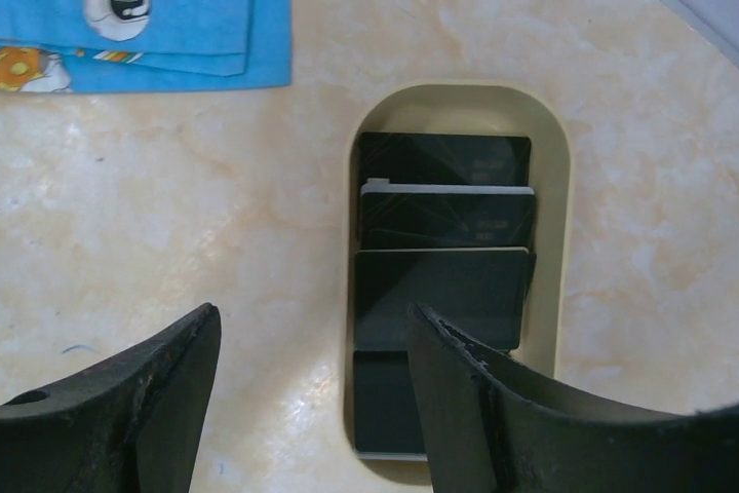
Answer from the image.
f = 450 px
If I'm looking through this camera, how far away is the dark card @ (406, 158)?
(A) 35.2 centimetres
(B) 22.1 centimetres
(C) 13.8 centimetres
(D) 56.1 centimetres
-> B
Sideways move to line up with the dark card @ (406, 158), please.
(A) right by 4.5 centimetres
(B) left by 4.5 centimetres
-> A
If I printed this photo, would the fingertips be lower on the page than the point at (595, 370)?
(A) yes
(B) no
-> B
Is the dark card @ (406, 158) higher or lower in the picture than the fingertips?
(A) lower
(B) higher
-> B
